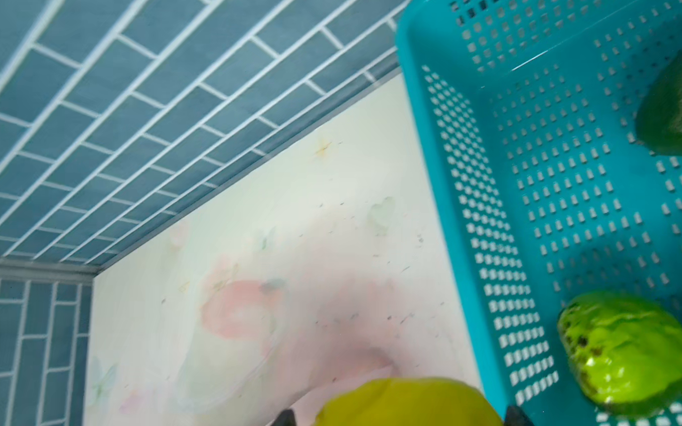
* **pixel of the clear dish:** not in frame
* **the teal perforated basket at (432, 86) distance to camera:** 28.3 cm
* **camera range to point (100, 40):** 38.7 cm
